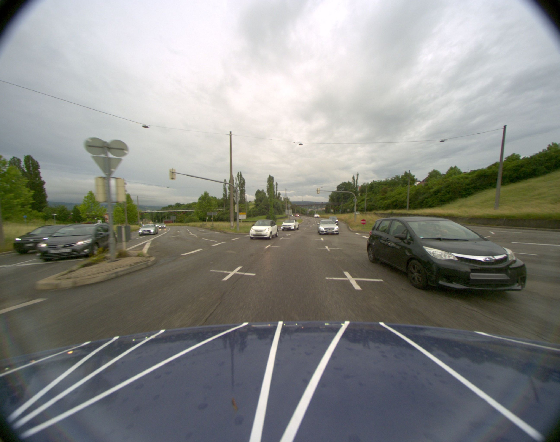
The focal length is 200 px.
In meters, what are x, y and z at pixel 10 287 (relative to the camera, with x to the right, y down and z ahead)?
(-7.52, 1.78, 5.45)

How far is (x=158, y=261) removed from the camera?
8167 millimetres

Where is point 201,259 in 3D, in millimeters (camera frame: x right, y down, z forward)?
(-3386, 1561, 8412)

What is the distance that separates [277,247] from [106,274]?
25.2 feet

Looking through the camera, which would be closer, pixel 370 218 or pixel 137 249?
pixel 137 249

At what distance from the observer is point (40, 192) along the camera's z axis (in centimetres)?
7343

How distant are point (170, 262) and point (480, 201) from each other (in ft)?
143

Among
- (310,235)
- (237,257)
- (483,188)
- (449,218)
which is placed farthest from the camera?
(483,188)

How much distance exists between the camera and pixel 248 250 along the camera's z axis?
1076 cm

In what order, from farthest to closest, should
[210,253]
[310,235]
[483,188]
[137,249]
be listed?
[483,188] → [310,235] → [137,249] → [210,253]

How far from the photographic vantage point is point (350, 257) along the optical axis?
335 inches

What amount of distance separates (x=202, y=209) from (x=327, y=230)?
51016 mm

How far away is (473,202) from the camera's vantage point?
32263mm

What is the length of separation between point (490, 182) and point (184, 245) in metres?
52.0

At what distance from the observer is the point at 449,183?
138ft

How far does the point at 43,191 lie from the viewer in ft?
244

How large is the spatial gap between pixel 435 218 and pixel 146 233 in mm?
44425

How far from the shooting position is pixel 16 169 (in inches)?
706

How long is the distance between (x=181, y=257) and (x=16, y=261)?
326 inches

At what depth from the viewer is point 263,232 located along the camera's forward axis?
14824 millimetres

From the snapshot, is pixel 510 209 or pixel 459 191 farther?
pixel 459 191

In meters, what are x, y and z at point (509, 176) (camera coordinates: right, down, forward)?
(39.78, -8.07, 34.20)
